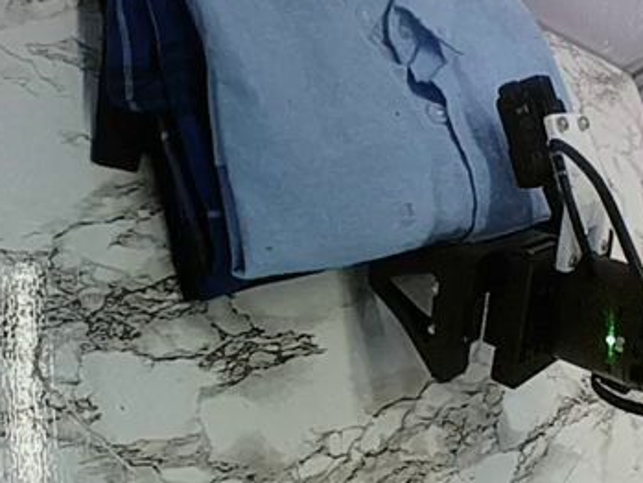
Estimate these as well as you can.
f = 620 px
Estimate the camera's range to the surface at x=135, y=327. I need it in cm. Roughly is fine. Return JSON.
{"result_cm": 27}
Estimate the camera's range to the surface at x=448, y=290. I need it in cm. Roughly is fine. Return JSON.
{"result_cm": 28}
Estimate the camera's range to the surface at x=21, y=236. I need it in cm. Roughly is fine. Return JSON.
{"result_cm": 25}
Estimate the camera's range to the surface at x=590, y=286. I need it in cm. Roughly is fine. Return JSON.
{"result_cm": 28}
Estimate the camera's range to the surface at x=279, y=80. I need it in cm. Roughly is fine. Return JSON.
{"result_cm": 26}
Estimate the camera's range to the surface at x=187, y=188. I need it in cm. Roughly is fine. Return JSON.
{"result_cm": 28}
